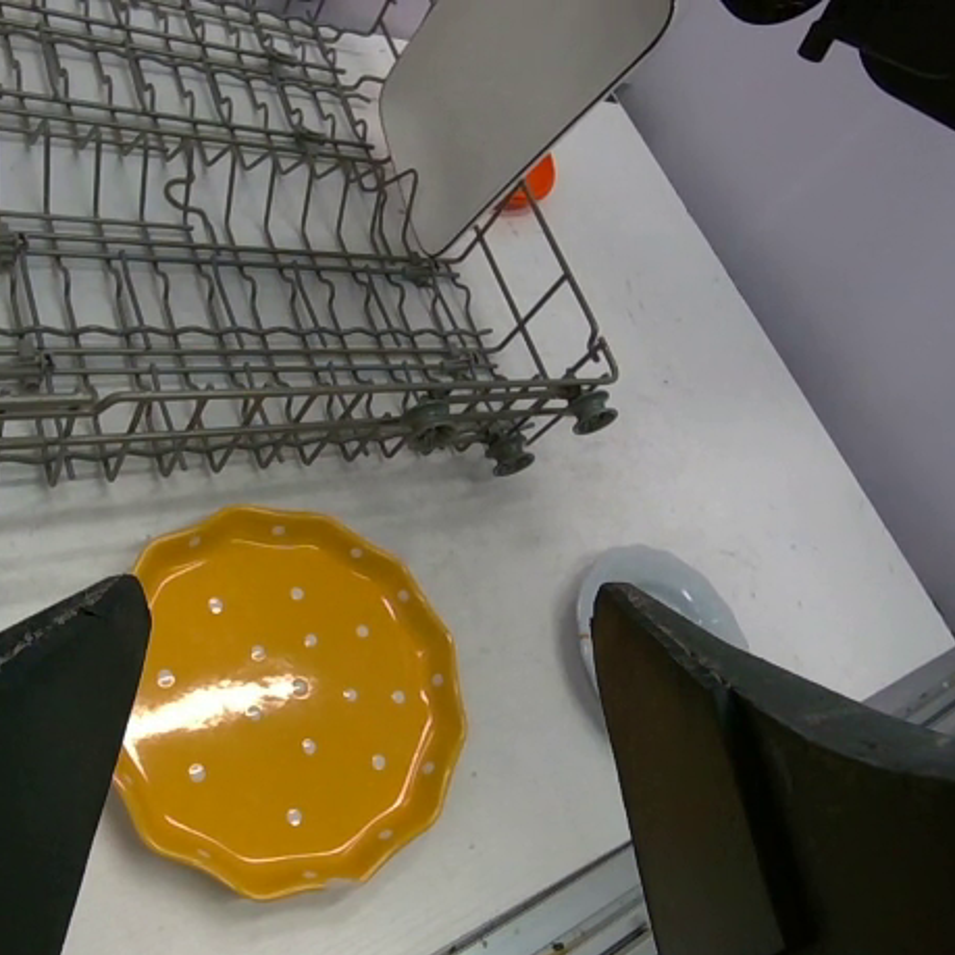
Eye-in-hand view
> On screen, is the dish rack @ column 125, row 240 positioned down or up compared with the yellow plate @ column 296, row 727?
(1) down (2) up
2
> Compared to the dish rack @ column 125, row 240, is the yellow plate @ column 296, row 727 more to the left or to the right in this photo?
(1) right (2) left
1
